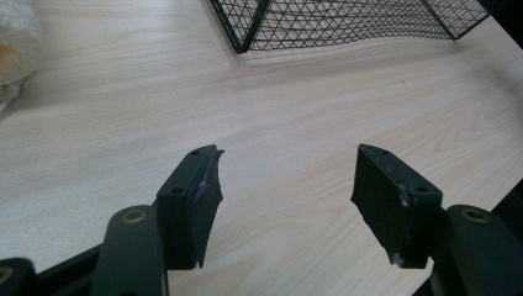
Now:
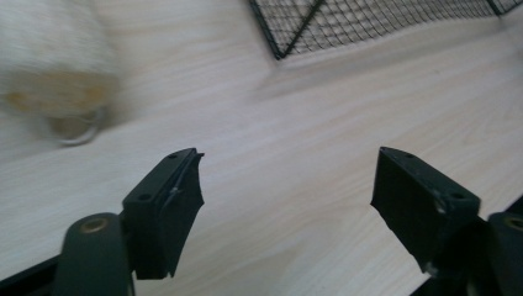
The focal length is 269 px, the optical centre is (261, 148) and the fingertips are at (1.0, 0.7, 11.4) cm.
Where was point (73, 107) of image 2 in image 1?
out of view
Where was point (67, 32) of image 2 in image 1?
out of view
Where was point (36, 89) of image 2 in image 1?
out of view
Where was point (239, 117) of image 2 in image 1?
[194, 109]
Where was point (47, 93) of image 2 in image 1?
out of view
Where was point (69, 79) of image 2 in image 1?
out of view
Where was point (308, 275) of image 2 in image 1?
[274, 289]
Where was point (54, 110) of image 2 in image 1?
out of view
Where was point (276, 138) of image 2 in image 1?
[236, 133]
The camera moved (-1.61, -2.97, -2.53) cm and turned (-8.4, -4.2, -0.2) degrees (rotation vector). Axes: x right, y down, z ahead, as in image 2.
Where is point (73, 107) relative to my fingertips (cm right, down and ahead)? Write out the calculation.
In image 1: out of view, so can't triangulate
Depth by eye ≈ 14.5 cm
Right of the camera ≈ -10.3 cm
Down from the camera ≈ -2.2 cm
From the fingertips = (right, down, depth) - fingertips = (-10.3, -2.2, 14.5) - (1.0, 0.7, 11.4) = (-11.3, -2.9, 3.1) cm
Would the fingertips close on that exact spot? no
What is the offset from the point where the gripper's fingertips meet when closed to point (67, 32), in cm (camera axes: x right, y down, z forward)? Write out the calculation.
In image 1: out of view, so can't triangulate
Depth by eye ≈ 12.3 cm
Right of the camera ≈ -9.0 cm
Down from the camera ≈ -5.4 cm
From the fingertips = (right, down, depth) - fingertips = (-9.0, -5.4, 12.3) - (1.0, 0.7, 11.4) = (-10.0, -6.1, 0.9) cm
Would the fingertips close on that exact spot? no
